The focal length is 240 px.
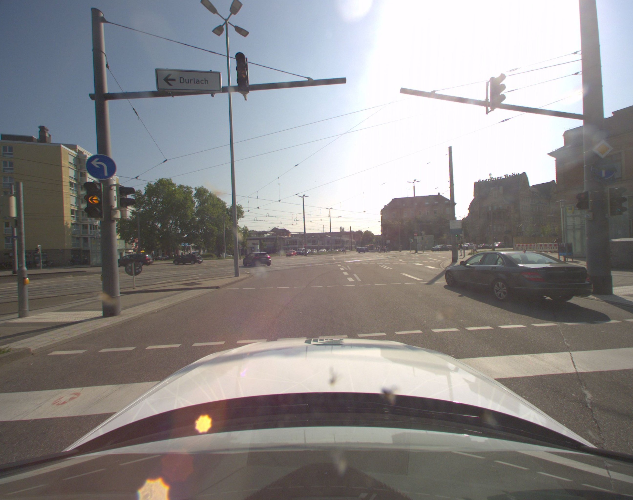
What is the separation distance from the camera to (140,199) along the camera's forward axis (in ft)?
188

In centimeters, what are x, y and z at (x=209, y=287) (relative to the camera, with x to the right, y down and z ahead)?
(-453, 156, 964)

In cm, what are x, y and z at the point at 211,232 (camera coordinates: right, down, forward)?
(-2827, -425, 6143)

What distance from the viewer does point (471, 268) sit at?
8034 mm

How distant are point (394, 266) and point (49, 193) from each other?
207 feet

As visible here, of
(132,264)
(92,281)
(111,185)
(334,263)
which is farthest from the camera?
(132,264)

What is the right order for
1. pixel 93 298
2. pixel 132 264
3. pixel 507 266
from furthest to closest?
1. pixel 132 264
2. pixel 93 298
3. pixel 507 266

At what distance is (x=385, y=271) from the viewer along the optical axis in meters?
15.6

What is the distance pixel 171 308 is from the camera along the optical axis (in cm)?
640

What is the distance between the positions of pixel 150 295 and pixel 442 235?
82862 millimetres

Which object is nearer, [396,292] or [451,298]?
[451,298]

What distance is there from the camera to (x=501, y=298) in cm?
697

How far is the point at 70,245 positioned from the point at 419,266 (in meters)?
63.2

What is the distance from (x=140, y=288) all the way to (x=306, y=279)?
7257 mm

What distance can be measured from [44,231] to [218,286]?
58424mm

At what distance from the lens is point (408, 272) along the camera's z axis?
14896mm

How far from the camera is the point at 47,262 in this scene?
4400cm

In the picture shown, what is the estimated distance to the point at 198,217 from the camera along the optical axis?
60.4 metres

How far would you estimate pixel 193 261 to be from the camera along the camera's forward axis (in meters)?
33.0

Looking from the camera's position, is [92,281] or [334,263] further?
[334,263]

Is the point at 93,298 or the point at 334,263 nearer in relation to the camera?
the point at 93,298

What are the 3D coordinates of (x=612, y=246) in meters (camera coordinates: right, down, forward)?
(14.58, -0.12, 11.83)

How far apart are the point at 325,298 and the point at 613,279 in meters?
11.1
